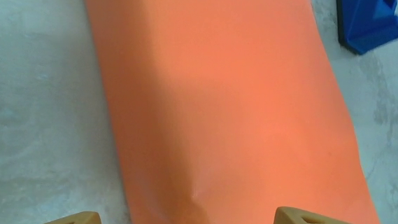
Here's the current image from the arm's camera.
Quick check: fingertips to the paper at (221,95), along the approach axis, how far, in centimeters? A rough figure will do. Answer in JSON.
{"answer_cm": 6}
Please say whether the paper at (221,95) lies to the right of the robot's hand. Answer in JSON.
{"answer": true}
